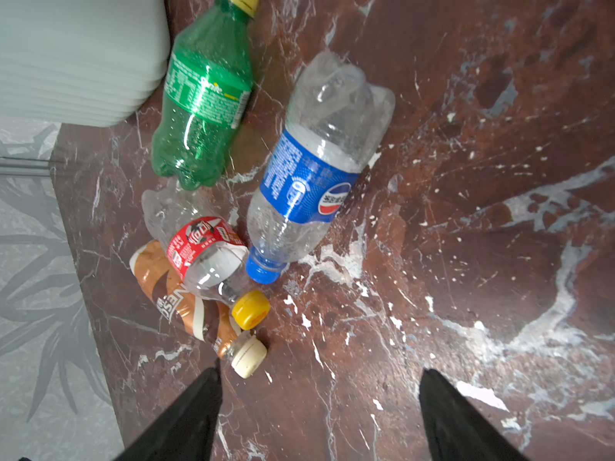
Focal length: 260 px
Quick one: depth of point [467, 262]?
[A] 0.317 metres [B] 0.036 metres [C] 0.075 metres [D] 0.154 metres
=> D
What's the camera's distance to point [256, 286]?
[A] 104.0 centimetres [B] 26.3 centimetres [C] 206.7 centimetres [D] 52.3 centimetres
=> B
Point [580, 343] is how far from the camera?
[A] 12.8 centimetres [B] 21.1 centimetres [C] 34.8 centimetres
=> A
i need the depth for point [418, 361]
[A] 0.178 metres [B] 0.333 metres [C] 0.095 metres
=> A
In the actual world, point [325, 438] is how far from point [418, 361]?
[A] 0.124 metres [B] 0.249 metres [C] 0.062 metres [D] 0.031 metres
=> A
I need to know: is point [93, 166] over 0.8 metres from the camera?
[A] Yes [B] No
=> B
